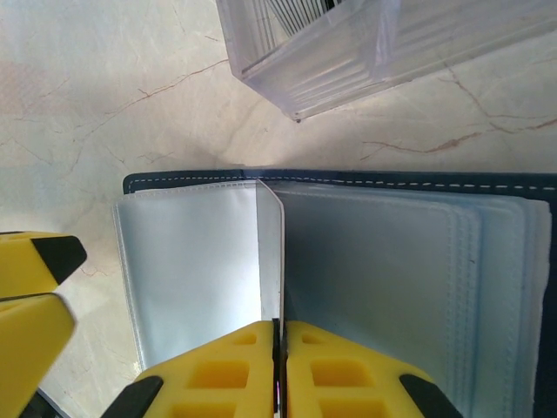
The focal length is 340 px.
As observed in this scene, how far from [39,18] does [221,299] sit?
0.643 ft

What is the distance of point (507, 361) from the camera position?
0.240ft

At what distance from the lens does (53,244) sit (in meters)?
0.179

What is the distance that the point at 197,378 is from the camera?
0.219 ft

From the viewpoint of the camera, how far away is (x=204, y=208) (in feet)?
0.411

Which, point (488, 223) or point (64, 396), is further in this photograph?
point (64, 396)

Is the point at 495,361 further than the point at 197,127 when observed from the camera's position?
No

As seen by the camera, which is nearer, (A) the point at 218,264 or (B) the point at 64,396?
(A) the point at 218,264

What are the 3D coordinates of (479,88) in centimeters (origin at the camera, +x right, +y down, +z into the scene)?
(5.0, -3.0, 8.3)

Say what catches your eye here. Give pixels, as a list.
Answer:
- clear stand [331, 61]

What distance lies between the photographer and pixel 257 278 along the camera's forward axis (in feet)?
0.401

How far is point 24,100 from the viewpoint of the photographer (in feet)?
0.744

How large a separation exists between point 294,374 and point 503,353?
0.153 feet

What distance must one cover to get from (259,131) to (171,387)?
0.285 feet

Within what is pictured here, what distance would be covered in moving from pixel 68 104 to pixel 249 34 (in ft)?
0.452

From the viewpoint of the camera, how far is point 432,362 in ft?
0.280

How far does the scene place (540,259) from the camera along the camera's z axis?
6.8cm

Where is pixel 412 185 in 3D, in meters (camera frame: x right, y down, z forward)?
(0.039, -0.007, 0.095)
